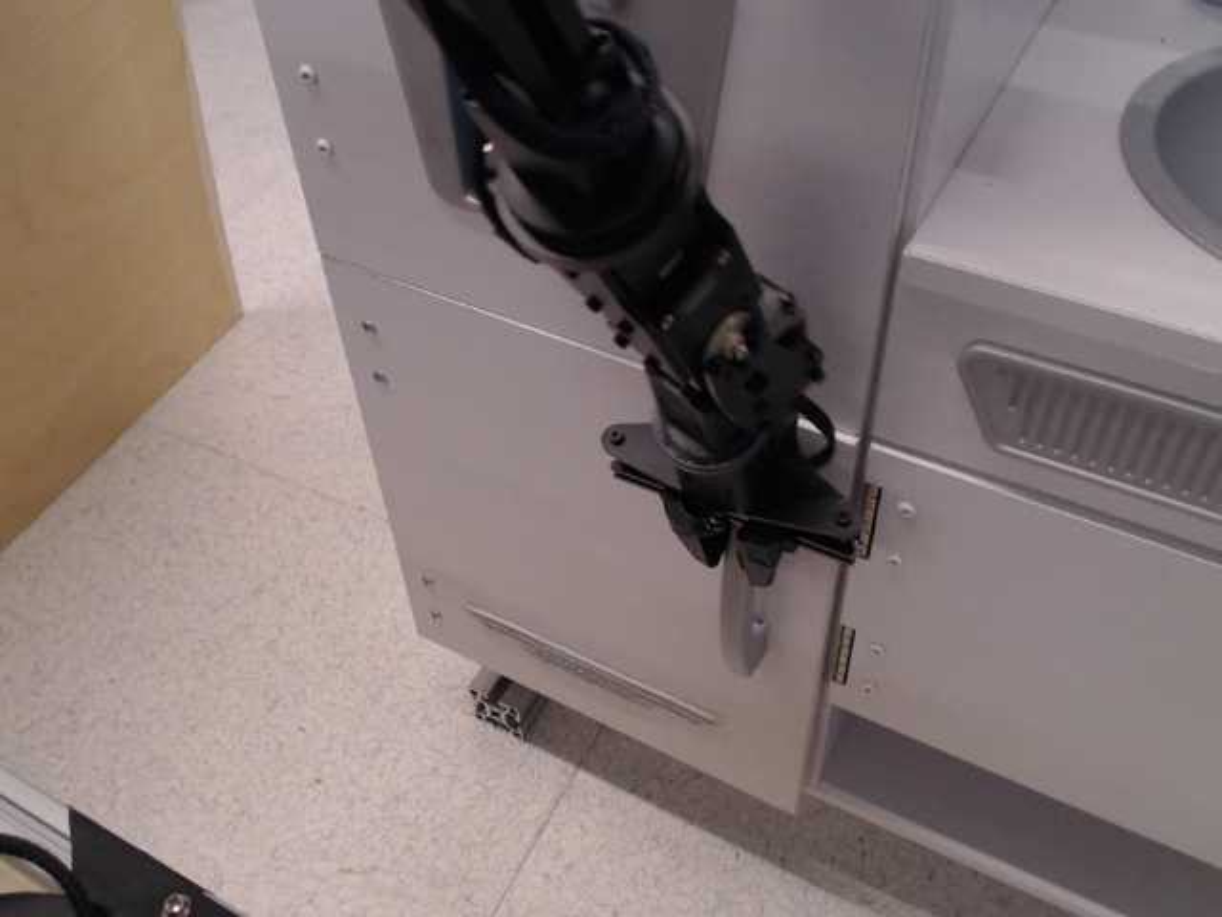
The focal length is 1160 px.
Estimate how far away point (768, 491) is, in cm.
41.7
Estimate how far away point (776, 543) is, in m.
0.428
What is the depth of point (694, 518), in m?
0.439
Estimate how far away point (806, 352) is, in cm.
35.6
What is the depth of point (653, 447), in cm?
43.5
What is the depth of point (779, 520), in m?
0.411
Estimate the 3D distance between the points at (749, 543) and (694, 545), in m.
0.039
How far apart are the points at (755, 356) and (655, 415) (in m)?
0.064
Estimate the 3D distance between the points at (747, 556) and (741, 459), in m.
0.077
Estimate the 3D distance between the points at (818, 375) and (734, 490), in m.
0.054
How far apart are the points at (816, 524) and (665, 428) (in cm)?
6.7
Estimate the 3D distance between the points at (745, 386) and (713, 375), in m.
0.037
